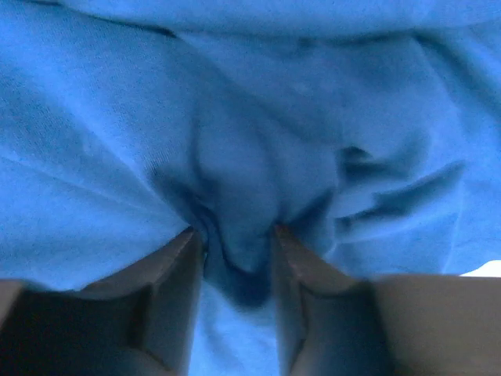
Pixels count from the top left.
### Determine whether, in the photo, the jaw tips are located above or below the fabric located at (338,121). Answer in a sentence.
The jaw tips appear below the fabric located at (338,121) in the photo.

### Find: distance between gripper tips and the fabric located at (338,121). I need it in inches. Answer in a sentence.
From the fingertips, the distance to the fabric comes to 2.7 in.

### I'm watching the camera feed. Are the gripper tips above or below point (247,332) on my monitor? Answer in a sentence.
The gripper tips appear above point (247,332) in the camera image.

